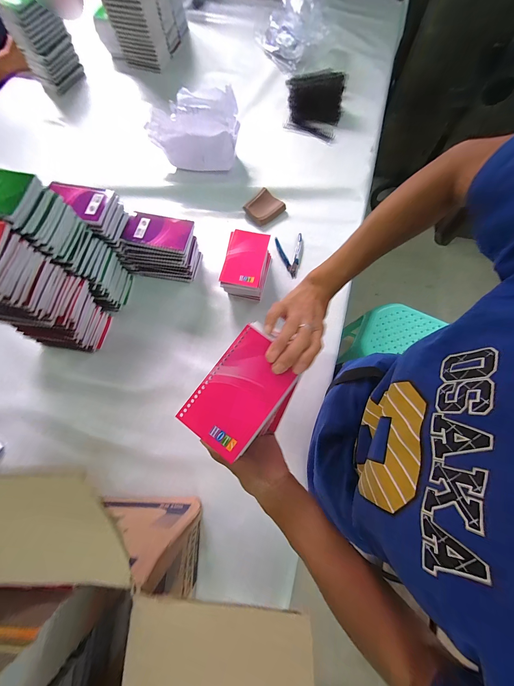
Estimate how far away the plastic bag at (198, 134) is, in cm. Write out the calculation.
Edge pixels: (145, 127), (240, 127)
Real size across the view ~ 26.5 cm
Size in the image = 240 - 145 = 95 px
Focal length ~ 250 px
Distance = focal length * real size / size in the image = 250 * 26.5 / 95 = 69.7 cm
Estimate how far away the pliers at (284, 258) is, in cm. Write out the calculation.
Edge pixels: (300, 233), (292, 278)
Real size across the view ~ 11.9 cm
Size in the image = sqrt((300 - 292)**2 + (278 - 233)**2) = 46 px
Distance = focal length * real size / size in the image = 250 * 11.9 / 46 = 64.7 cm
